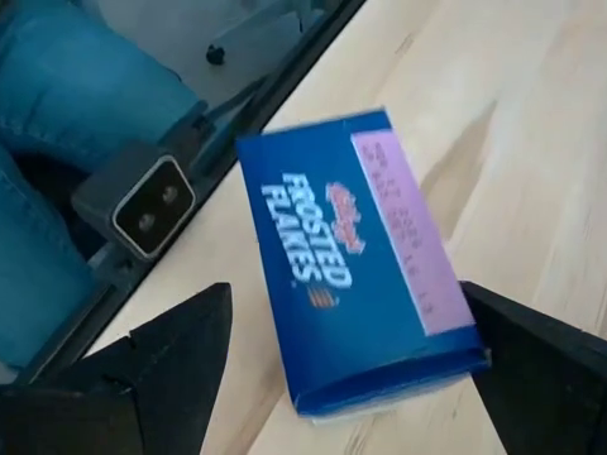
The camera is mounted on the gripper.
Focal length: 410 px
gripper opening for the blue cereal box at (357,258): 4.1 cm
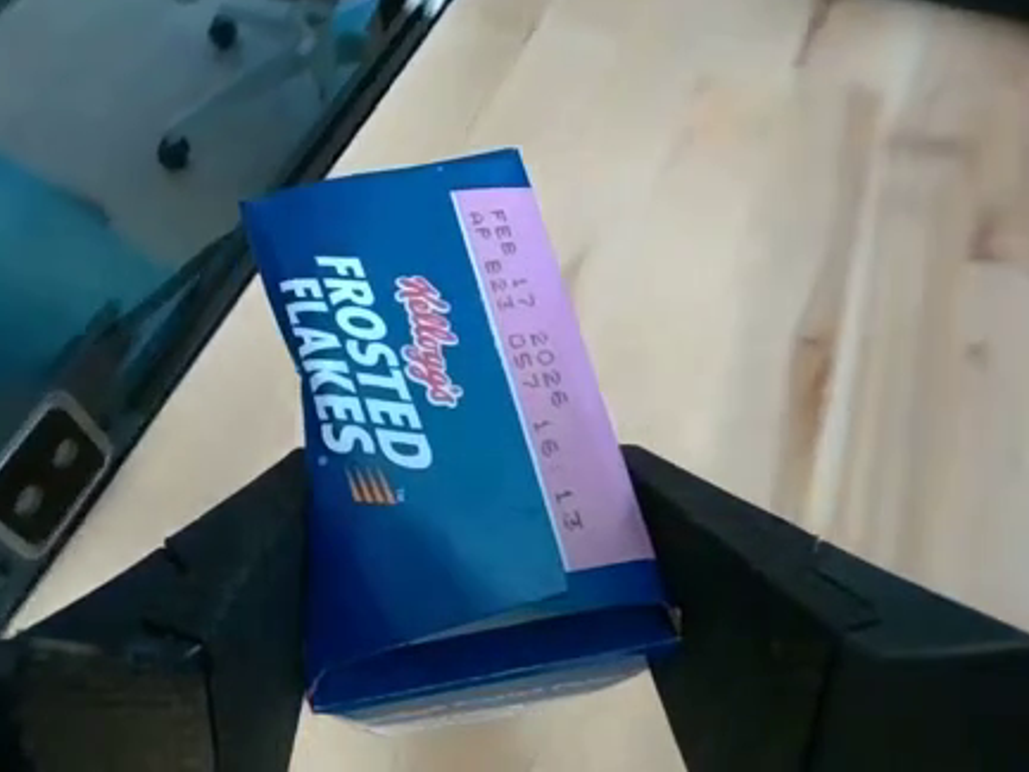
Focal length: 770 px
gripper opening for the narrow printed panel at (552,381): 1.0 cm
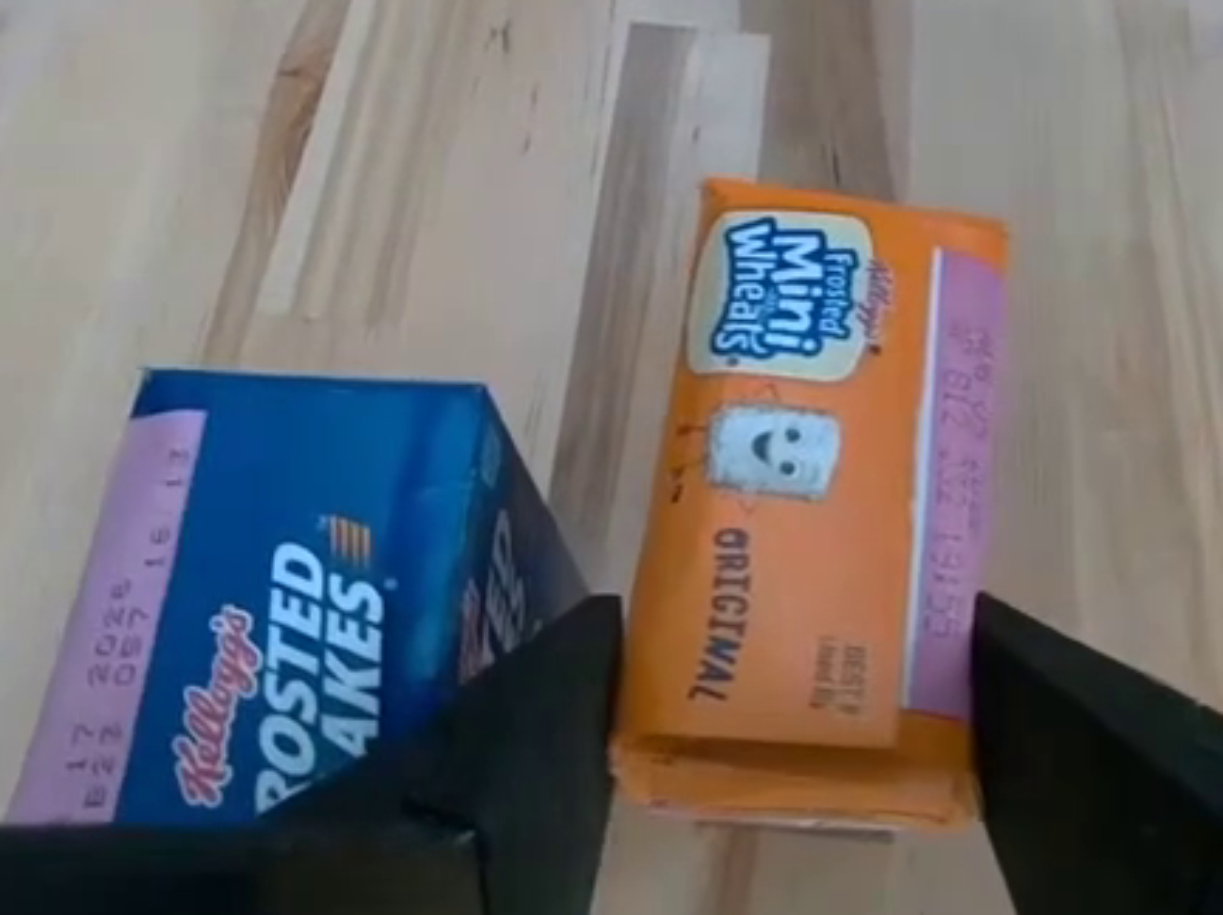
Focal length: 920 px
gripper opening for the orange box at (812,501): 3.6 cm
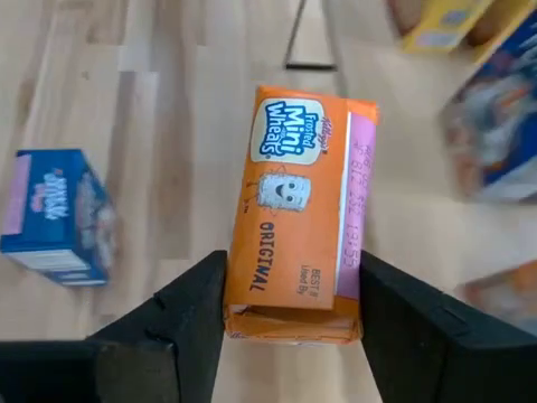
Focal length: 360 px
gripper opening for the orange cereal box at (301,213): 3.4 cm
